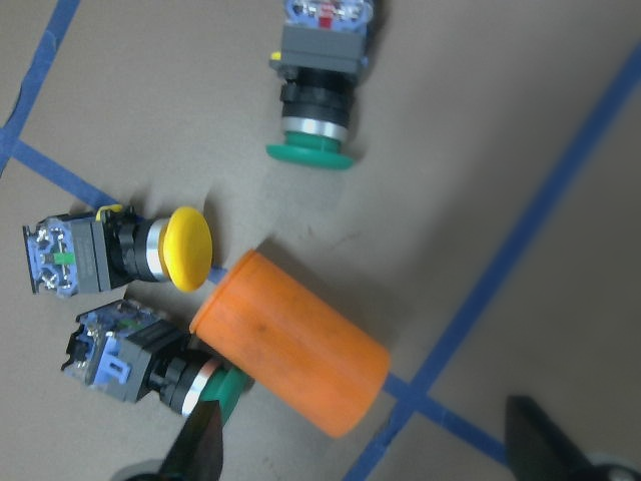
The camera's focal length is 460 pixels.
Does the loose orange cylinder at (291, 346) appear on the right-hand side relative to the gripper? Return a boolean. false
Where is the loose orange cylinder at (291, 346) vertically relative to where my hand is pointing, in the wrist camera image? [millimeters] up by 11
